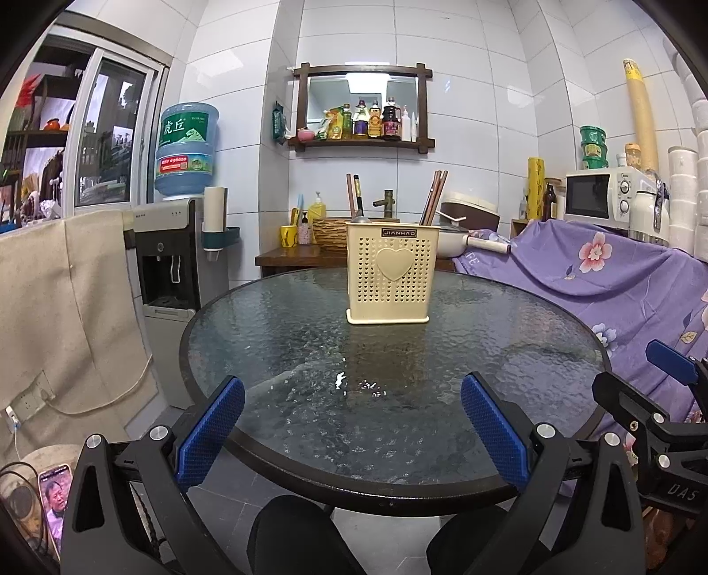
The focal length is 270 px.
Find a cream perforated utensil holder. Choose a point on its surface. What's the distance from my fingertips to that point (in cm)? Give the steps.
Where the fingertips would meet: pixel (353, 368), depth ≈ 13.1 cm
Cream perforated utensil holder: pixel (389, 271), depth ≈ 40.2 cm
Forward = object depth − fingertip depth = 40.2 − 13.1 = 27.1 cm
Right of the fingertips ≈ 5.4 cm
Down from the fingertips ≈ -7.3 cm
Straight-line distance = √(forward² + right² + down²) = √(27.1² + 5.4² + (-7.3)²) = 28.6 cm
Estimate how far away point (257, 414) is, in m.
0.225
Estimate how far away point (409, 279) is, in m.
0.411
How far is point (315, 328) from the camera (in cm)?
41.6
